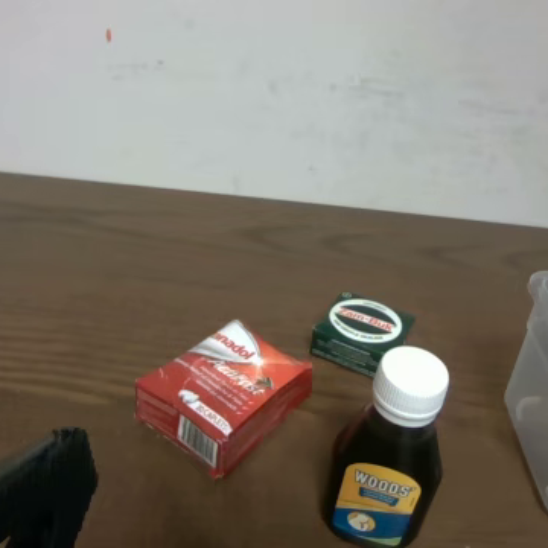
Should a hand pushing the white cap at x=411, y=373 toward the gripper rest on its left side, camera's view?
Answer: No
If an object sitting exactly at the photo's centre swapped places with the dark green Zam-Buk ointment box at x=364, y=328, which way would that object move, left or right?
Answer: Right
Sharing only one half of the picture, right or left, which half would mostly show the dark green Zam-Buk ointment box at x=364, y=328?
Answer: Right
